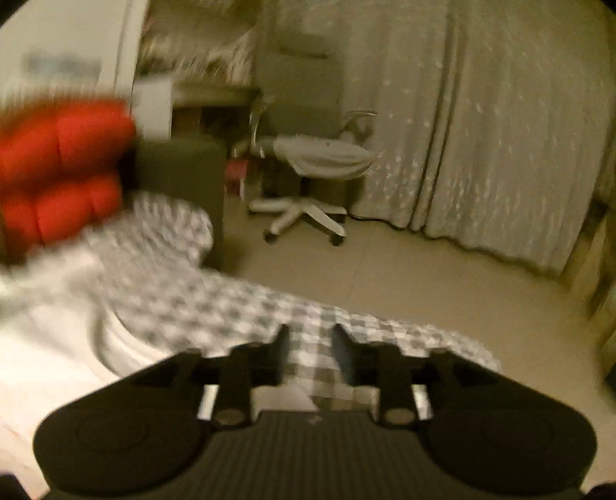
Need to know if the spot at (447,182) is further from the camera than the spot at (133,327). Write 1 for yes and 0 for no.
1
Between the spot at (524,255) and the spot at (104,81), which is further from where the shot was taken?
The spot at (524,255)
Give the 3D distance separating the spot at (133,327) and the spot at (524,255). Say it as you would aloud.
Two hundred three centimetres
How far away from the viewer does the spot at (229,115) sit? Say it as you would aloud.
One hundred sixty-five centimetres
Guess how far the spot at (382,162) is from the lens. Say it as you would aloud.
One hundred sixty-two centimetres
